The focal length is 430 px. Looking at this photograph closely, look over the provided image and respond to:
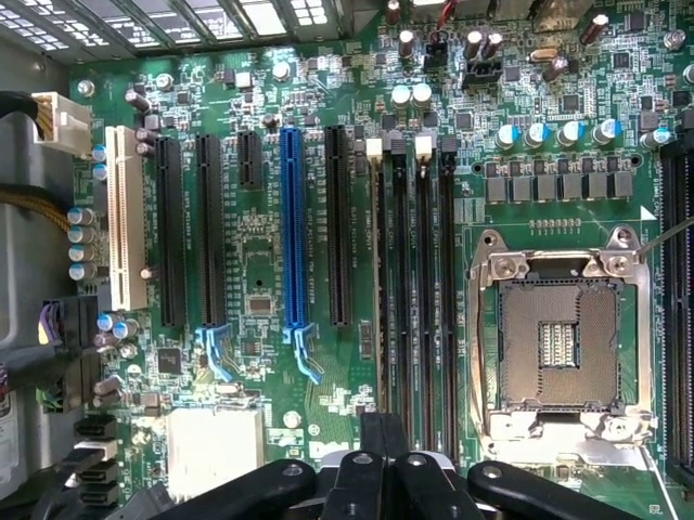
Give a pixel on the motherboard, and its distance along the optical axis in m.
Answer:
(261,249), 0.204 m

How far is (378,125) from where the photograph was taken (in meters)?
0.196

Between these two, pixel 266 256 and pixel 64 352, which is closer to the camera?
pixel 64 352

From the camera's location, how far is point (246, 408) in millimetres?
203

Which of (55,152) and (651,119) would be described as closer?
(651,119)

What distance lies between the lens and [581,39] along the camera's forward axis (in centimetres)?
18.2

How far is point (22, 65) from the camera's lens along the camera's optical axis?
19.6 cm

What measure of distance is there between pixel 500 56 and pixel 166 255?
177mm

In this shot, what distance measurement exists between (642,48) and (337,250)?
0.157 meters

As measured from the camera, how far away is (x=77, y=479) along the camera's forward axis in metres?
0.208

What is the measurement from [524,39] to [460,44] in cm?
2.8

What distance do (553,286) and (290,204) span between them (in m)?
0.122

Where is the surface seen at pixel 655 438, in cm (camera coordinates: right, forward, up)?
(13.4, 18.3, -7.5)

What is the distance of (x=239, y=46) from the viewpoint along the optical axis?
0.202 metres

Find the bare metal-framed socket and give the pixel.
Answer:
(565, 337)

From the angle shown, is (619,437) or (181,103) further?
(181,103)

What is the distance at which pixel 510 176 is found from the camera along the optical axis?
188mm

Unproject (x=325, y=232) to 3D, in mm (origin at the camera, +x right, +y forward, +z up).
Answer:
(-9, 199, 15)

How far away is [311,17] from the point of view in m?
0.181
